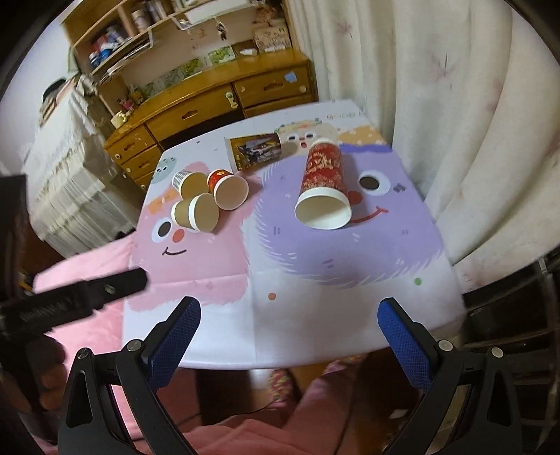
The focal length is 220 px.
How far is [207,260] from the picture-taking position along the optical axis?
1.368ft

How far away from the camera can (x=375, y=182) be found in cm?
42.3

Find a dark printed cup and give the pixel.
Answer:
(256, 152)

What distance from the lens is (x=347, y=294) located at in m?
0.336

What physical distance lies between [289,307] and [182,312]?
0.882 feet

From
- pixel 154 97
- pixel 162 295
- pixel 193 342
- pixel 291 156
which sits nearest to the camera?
pixel 193 342

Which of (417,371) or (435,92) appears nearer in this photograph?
(417,371)

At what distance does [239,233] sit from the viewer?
1.411 feet

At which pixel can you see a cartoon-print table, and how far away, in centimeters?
(298, 315), 33.7 centimeters

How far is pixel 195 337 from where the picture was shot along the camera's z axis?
0.347 meters

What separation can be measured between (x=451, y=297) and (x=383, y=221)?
0.643 feet

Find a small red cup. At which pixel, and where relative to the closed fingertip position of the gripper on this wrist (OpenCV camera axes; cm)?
[228,189], offset (-12.6, -14.0, 29.7)

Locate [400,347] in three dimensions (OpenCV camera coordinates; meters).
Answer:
(0.054, 0.052, 0.084)

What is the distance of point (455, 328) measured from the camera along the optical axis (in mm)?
309

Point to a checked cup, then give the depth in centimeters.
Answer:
(187, 182), 44.7 centimeters

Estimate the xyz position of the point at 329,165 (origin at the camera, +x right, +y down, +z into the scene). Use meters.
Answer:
(0.075, -0.135, 0.371)

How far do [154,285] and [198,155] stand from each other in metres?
0.412

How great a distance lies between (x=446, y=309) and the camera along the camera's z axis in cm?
28.2

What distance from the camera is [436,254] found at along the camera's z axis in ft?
1.076

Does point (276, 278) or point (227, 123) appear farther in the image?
point (227, 123)

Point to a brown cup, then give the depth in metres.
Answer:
(196, 212), 0.399 metres

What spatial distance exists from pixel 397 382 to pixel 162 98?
1.988 meters

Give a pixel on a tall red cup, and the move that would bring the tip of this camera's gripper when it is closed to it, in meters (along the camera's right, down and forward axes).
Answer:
(324, 186), offset (0.057, -0.122, 0.206)
